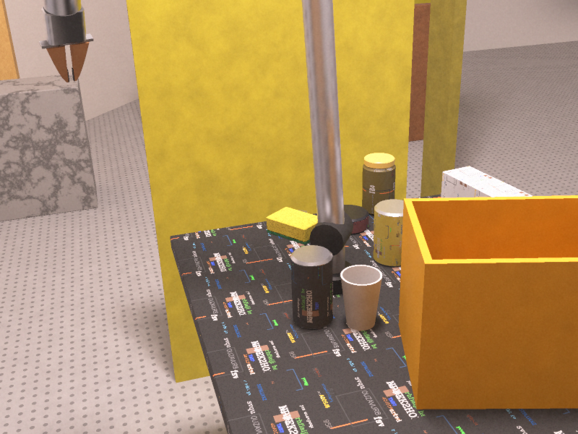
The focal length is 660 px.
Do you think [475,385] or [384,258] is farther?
[384,258]

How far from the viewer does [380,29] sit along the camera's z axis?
5.460 ft

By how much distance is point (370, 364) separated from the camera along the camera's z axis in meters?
0.97

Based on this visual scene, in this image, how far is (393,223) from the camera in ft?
3.92

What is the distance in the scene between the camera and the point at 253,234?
138.5 cm

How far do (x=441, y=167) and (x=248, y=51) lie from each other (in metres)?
1.46

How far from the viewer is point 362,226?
4.477ft

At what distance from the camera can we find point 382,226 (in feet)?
3.96

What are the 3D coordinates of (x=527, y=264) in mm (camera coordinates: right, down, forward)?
(284, 56, 788)

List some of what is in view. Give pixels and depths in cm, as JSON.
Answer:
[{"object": "sponge", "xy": [292, 225], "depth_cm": 133.7}, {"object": "cup", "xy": [360, 295], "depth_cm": 101.8}, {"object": "can", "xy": [388, 232], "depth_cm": 120.6}]

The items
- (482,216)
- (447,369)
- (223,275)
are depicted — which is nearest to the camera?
(447,369)

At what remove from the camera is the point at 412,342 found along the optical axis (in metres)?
0.91

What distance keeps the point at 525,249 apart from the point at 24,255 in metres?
2.21

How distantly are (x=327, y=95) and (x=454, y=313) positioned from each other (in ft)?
1.31

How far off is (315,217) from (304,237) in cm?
6.2

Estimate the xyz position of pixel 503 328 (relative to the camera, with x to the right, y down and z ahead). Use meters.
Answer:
(0.267, 0.139, 0.826)

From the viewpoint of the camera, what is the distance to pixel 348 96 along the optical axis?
1711mm

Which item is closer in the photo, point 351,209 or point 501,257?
point 501,257
